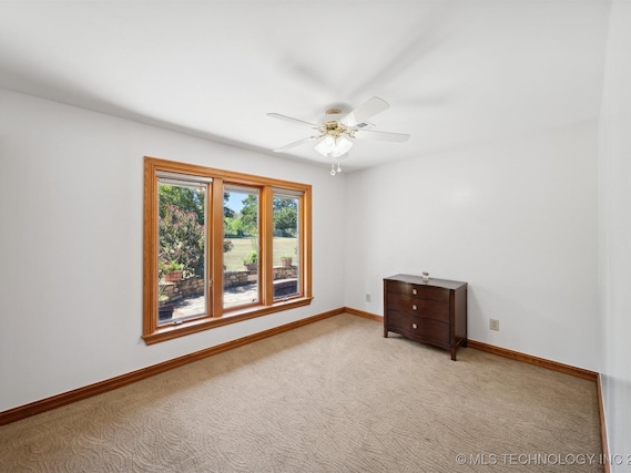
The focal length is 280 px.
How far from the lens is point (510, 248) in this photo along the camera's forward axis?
10.3 feet

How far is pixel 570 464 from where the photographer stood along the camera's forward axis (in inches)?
67.3

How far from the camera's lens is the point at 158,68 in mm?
1709

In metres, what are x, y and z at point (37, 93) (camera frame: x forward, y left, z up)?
(1.97, 2.07, 1.06)

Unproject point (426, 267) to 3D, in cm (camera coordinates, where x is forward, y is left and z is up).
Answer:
(380, -148, -42)

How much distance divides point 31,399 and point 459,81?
386 cm

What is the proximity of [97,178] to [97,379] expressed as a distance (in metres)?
1.71

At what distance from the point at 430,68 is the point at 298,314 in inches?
130

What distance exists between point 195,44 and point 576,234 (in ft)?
11.6

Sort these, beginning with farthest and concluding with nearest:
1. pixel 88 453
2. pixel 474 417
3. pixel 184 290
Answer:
pixel 184 290, pixel 474 417, pixel 88 453

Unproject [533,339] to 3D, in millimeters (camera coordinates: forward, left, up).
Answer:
(2977, -2256, -1071)

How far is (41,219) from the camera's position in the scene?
2.02m

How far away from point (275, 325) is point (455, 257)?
2472 millimetres

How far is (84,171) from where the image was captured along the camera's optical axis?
2224mm

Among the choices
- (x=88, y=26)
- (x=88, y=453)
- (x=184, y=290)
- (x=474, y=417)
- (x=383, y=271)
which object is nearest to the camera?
(x=88, y=26)

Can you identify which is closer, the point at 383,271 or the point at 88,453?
the point at 88,453

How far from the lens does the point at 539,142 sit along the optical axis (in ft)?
9.67

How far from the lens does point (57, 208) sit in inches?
82.4

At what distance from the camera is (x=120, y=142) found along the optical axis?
242 centimetres

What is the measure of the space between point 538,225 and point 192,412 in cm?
366

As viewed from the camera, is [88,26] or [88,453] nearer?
[88,26]

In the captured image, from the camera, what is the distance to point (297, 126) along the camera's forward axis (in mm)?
2655

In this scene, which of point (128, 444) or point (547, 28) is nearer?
point (547, 28)
